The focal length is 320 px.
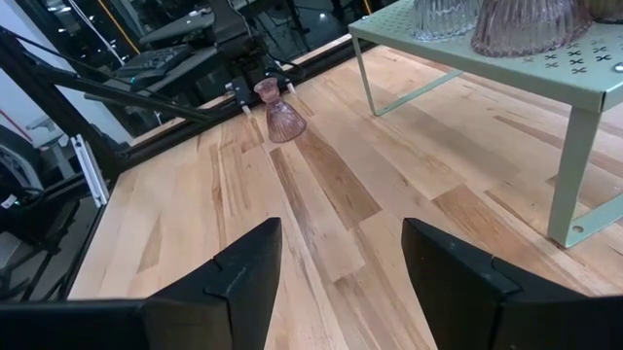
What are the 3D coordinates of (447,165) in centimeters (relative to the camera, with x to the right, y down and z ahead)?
(14.5, -1.0, 34.9)

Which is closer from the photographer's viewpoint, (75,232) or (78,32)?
(75,232)

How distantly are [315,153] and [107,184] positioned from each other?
0.50 meters

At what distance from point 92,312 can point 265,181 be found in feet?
1.40

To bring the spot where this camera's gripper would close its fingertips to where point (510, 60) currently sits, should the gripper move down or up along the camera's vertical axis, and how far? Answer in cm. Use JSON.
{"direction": "up", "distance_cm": 9.3}

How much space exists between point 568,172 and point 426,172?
16.1cm

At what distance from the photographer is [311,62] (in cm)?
74.6

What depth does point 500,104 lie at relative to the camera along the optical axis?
396 millimetres

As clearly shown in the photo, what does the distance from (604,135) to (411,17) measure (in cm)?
22.6

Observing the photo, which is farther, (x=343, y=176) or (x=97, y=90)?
(x=97, y=90)

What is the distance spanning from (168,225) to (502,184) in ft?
1.42

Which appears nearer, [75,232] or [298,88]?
[75,232]

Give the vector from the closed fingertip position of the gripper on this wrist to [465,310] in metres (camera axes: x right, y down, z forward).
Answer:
(0.023, 0.012, -0.040)

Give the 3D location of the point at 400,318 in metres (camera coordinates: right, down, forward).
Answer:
(0.065, 0.110, 0.241)

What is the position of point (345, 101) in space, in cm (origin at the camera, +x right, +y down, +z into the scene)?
(5.1, -13.1, 56.1)

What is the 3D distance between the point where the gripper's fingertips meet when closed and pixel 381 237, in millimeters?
209

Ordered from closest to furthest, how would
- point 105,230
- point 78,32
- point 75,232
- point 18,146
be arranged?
point 105,230 → point 75,232 → point 18,146 → point 78,32

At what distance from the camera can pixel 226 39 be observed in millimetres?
609

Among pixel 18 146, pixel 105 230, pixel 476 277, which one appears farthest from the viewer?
pixel 18 146

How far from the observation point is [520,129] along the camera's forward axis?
0.35 metres

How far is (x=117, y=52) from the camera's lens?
2164 millimetres

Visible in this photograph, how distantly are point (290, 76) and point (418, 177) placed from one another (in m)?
0.45

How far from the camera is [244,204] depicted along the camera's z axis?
0.43 meters

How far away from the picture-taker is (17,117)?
4.734ft

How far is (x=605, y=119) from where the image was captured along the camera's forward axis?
1.041ft

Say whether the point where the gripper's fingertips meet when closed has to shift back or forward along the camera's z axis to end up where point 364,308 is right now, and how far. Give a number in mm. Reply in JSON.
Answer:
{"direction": "forward", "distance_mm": 149}

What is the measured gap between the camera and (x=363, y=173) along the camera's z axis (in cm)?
39.1
